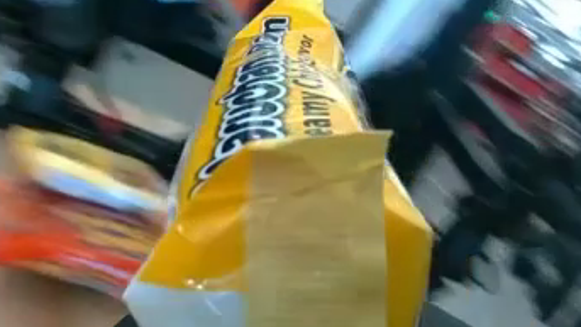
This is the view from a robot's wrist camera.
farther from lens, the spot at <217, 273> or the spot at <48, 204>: spot at <48, 204>
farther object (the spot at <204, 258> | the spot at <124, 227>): spot at <124, 227>
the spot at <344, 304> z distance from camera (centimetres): 6.5
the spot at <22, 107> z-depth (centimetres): 49.6
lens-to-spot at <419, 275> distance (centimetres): 7.0
